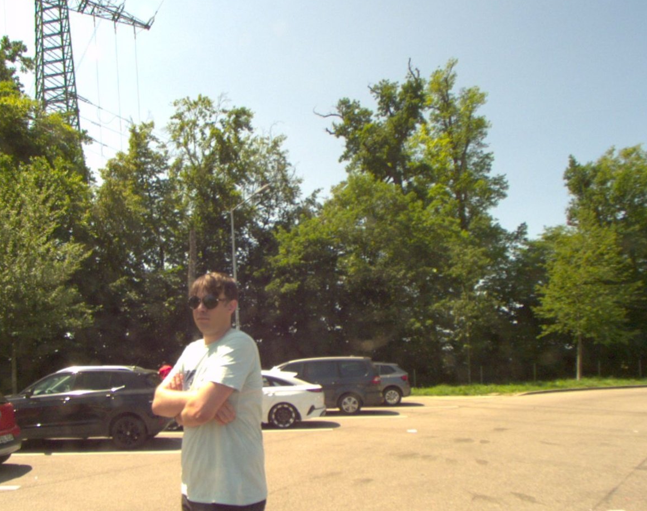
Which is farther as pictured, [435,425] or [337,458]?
[435,425]

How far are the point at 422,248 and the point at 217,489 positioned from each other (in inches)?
1132

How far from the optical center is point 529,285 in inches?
1497

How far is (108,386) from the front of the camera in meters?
8.73

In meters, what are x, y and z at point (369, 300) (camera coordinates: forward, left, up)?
(29.71, -2.48, -2.59)

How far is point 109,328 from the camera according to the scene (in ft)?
69.7

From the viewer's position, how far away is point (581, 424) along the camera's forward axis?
12855 millimetres

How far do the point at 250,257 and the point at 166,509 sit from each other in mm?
28504

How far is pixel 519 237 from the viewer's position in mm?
43173

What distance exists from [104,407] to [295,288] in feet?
57.7

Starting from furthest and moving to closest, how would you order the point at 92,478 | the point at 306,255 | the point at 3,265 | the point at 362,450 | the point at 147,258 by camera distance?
the point at 306,255, the point at 147,258, the point at 3,265, the point at 362,450, the point at 92,478

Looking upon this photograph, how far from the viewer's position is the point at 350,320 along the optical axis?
32454 mm

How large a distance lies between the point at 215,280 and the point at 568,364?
2750 centimetres

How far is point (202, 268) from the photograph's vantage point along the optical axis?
93.8 ft

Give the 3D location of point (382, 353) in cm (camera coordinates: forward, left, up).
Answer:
(3039, -334, -579)

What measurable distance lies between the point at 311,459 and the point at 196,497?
689 centimetres

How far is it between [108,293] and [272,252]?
11.2m

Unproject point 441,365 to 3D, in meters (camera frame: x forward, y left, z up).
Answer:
(33.70, -7.45, -7.14)

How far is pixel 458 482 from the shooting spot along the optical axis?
6734mm

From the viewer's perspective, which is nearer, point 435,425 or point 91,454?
point 91,454

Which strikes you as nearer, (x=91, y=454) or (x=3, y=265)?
(x=91, y=454)

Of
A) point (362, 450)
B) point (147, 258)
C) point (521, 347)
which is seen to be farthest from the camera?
point (521, 347)

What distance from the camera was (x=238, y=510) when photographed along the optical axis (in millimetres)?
1811
